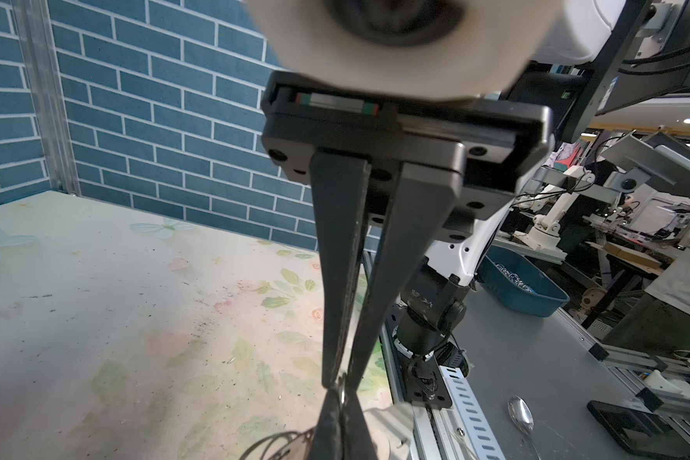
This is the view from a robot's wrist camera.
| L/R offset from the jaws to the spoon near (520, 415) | 26.0 centimetres right |
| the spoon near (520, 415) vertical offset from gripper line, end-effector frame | 28.6 centimetres down |
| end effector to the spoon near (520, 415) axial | 16.7 centimetres |
